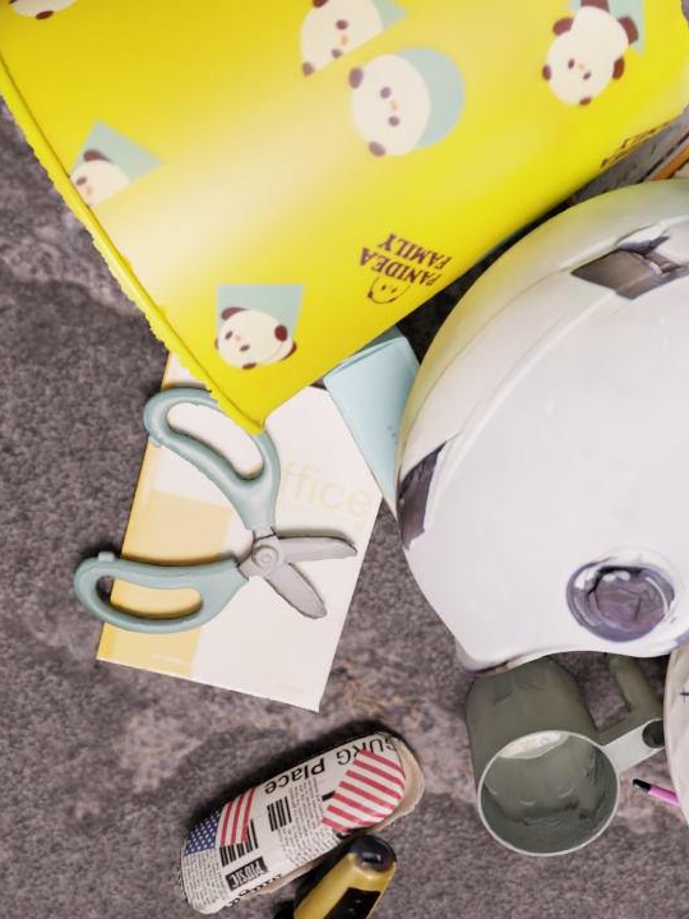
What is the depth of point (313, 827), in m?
0.698
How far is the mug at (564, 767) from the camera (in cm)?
71.6
